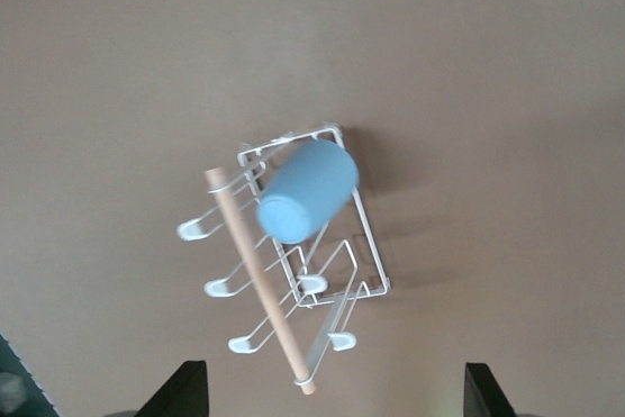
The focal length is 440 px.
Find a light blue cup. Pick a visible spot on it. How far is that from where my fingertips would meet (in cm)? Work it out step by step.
Where the fingertips would meet: pixel (335, 388), depth ≈ 16.4 cm
Light blue cup: pixel (307, 191), depth ≈ 39.5 cm
Ahead = object depth - fingertip depth = 39.5 - 16.4 = 23.1 cm
Right of the fingertips ≈ -4.0 cm
Down from the fingertips ≈ -9.2 cm
Straight-line distance = √(ahead² + right² + down²) = √(23.1² + (-4.0)² + (-9.2)²) = 25.2 cm
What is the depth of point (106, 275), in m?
0.687
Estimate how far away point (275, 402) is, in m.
0.727
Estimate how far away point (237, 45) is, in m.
0.499
